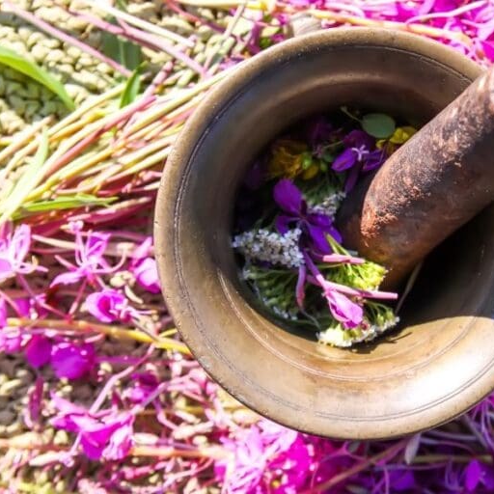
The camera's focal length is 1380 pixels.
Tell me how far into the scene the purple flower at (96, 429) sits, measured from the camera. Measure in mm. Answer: ~474 millimeters
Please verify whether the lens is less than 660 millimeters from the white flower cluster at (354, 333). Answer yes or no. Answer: yes
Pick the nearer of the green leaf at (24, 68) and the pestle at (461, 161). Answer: the pestle
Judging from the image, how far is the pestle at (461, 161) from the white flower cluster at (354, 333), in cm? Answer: ~8.2 centimeters
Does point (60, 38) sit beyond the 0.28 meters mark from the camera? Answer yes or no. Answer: yes
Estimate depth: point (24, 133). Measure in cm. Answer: ~48.8 centimeters
